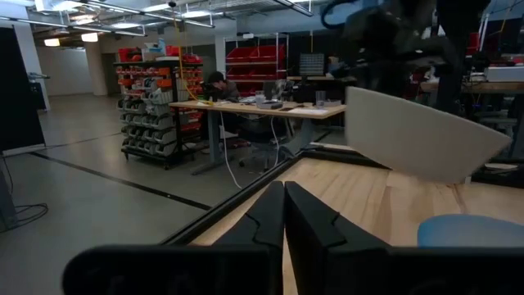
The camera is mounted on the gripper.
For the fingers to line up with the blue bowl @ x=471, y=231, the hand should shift 270 mm right.
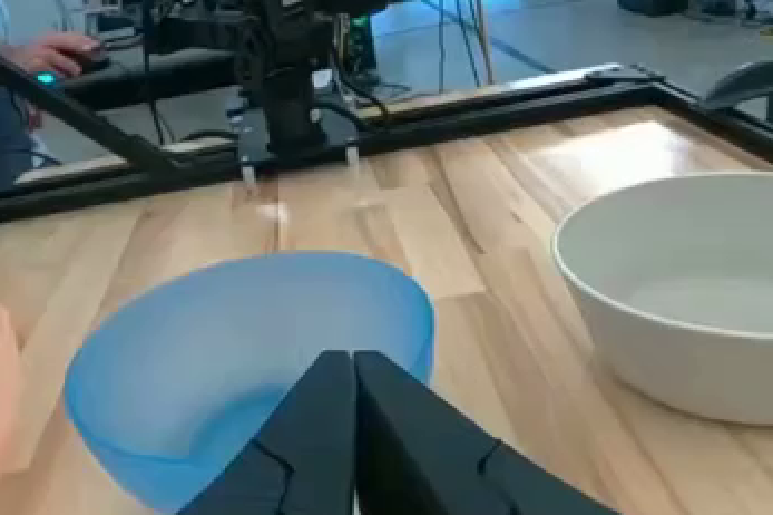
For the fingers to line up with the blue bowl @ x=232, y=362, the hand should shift 42 mm left.
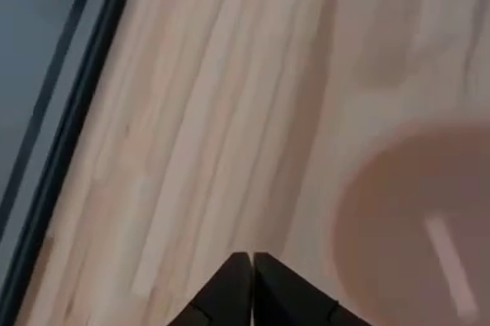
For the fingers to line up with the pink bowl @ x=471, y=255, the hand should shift 179 mm right.
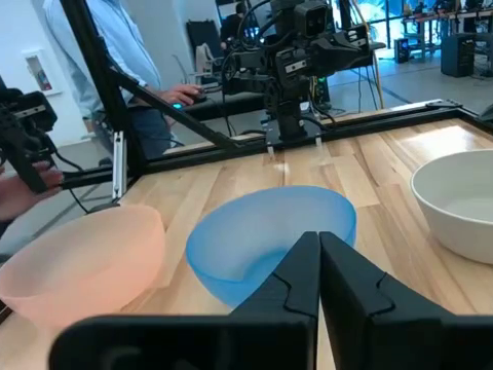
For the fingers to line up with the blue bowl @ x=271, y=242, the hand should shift 32 mm left.
